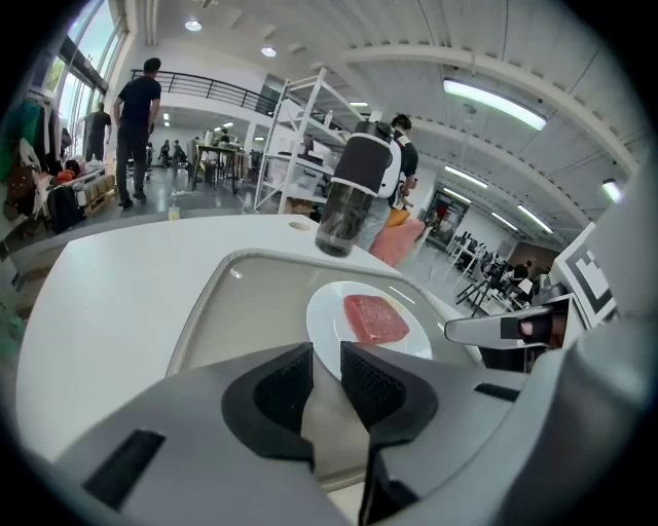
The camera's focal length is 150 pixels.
**I want to know how far point column 454, row 279 is from the camera.
Options: 1.62 metres | 3.13 metres**
3.13 metres

**Say how far the meat at column 375, row 320 is from point column 182, row 288.
Options: 0.21 metres | 0.11 metres**
0.21 metres

**Depth of the meat at column 375, row 320 from the viewer?
Options: 0.15 metres | 0.08 metres**
0.15 metres

